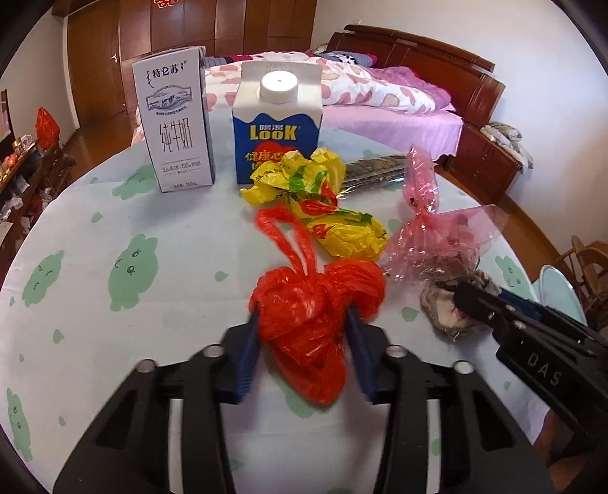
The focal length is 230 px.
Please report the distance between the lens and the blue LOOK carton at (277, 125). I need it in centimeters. roughly 17.1 cm
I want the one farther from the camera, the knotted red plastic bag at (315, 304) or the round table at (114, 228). the round table
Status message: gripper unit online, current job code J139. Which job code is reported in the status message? J139.
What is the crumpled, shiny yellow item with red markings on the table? It appears to be a crumpled plastic wrapper or packet.
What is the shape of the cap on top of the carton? Round.
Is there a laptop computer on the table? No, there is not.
